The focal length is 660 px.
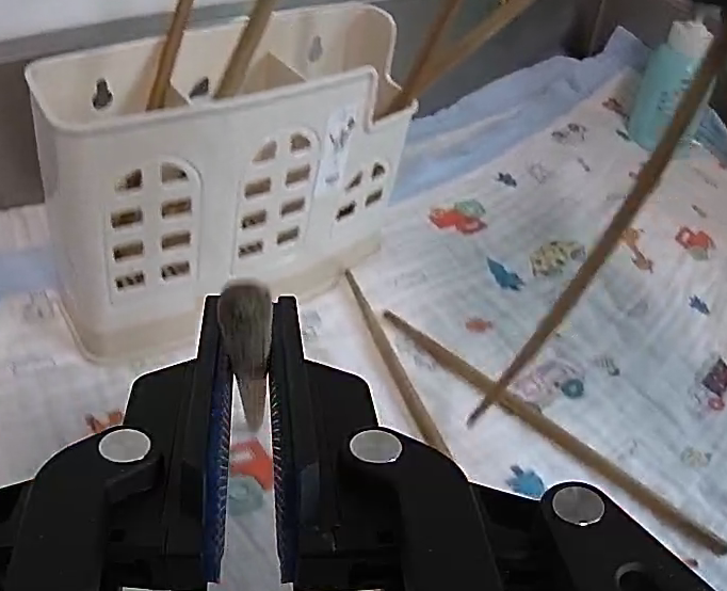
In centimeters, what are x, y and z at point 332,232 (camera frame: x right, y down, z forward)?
(-1.7, -3.4, 35.6)

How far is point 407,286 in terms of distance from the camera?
396mm

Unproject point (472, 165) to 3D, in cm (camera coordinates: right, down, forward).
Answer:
(8.7, -9.8, 50.4)

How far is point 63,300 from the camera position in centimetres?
33.3

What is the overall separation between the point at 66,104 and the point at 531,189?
0.349 meters

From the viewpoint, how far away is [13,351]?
0.999ft

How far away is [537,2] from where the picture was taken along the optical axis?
0.567 m

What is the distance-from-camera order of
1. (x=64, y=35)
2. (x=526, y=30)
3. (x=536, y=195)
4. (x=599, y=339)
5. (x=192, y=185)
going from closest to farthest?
(x=192, y=185)
(x=64, y=35)
(x=599, y=339)
(x=536, y=195)
(x=526, y=30)

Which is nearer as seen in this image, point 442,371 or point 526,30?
point 442,371

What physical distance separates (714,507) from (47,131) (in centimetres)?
37.2

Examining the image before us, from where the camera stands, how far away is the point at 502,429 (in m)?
0.331

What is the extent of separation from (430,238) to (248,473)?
0.682ft

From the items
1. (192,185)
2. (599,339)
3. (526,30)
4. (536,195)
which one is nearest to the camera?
(192,185)

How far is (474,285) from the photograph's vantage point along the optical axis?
407 millimetres

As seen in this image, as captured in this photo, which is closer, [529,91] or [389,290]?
[389,290]

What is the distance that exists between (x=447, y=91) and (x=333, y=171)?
280 millimetres

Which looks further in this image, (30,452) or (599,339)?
(599,339)

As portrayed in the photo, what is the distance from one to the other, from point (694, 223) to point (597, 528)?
1.635ft

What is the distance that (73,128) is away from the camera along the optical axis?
21.6 cm

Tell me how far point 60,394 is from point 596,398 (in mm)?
283

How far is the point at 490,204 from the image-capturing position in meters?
0.470

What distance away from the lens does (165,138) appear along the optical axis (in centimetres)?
24.1

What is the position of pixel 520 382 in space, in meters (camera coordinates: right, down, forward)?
(0.087, 0.050, 0.356)
